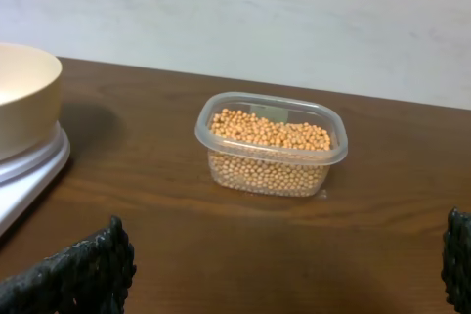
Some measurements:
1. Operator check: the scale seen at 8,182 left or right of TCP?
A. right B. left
B
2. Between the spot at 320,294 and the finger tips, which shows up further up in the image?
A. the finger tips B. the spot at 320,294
A
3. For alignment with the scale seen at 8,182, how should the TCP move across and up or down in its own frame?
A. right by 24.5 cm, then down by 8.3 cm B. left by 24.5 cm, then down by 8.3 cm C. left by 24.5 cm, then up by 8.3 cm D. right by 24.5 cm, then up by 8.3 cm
B
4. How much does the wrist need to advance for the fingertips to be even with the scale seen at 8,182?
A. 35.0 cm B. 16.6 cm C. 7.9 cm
B
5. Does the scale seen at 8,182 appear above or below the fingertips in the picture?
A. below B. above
B
